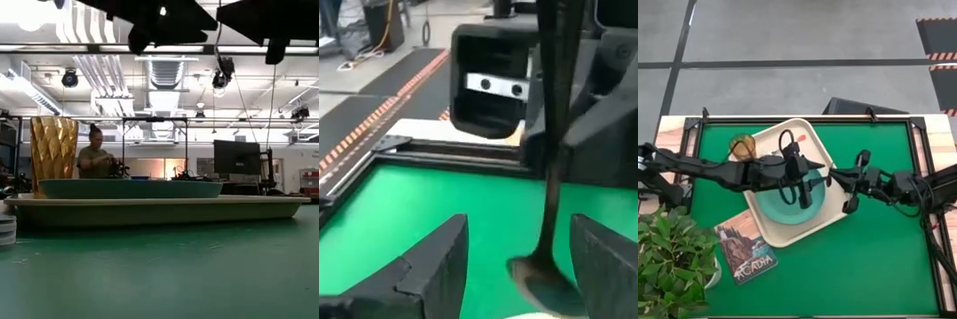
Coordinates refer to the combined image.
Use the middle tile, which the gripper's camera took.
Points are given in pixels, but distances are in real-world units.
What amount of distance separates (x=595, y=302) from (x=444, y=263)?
4.2 centimetres

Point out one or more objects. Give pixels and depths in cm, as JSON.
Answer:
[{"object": "spoon", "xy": [549, 145], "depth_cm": 10.7}]

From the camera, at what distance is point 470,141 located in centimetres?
62.9

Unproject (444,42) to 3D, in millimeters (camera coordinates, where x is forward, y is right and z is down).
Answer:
(4038, -409, -1394)

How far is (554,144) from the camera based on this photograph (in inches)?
4.18

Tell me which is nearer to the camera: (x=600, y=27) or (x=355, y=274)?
(x=600, y=27)

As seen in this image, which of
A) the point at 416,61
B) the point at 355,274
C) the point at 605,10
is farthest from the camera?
the point at 416,61

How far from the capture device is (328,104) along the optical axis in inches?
111.19

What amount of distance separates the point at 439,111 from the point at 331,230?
212.9cm

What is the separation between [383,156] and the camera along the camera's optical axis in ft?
1.981

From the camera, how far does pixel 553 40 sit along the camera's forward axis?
0.095 m

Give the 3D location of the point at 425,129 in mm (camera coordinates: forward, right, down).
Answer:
(684, -107, -61)

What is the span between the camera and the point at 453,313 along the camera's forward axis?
8.1 cm

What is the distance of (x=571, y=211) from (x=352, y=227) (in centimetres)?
31.5

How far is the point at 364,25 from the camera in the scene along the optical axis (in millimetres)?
4111

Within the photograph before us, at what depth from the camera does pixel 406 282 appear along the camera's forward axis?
0.204 ft

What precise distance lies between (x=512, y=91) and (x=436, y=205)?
34.7cm

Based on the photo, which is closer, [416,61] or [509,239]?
[509,239]
